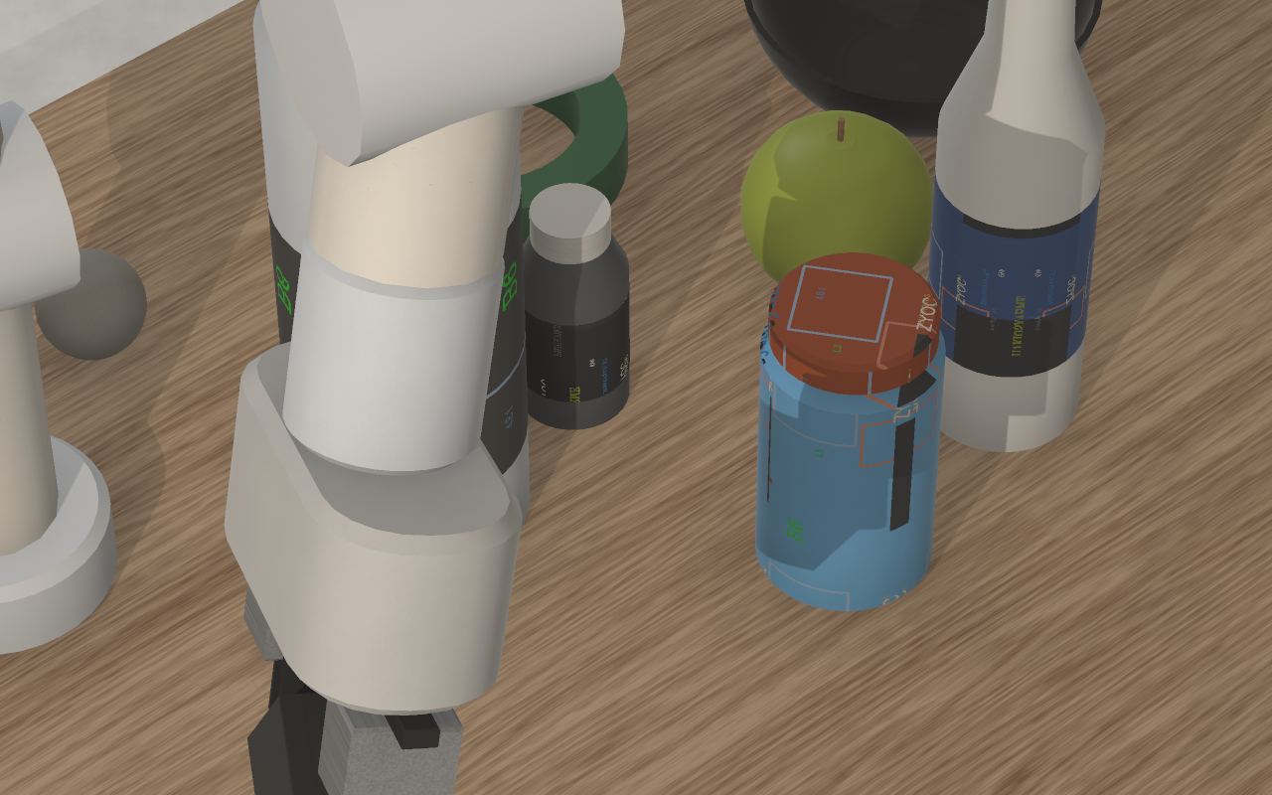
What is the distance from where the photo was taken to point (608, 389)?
161.7cm

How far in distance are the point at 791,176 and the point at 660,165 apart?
11.1 cm

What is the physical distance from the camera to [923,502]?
1532mm

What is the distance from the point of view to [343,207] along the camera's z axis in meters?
1.10

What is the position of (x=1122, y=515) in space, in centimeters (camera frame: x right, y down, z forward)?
(18.1, 4.4, 159.4)

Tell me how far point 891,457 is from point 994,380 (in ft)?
0.34

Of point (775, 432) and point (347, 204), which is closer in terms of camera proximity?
point (347, 204)

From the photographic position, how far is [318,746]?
118.0 centimetres

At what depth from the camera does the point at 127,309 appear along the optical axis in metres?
1.63

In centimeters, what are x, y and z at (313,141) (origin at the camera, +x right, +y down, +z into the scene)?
(-10.7, -8.5, 142.4)

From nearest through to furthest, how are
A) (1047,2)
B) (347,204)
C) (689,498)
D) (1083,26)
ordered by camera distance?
(347,204)
(1047,2)
(689,498)
(1083,26)

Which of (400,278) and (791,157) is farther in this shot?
(791,157)

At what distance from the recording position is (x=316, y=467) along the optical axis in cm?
112.7

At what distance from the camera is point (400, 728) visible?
44.22 inches

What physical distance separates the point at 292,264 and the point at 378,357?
37.3cm

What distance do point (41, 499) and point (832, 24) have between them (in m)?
0.43

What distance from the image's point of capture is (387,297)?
43.37 inches
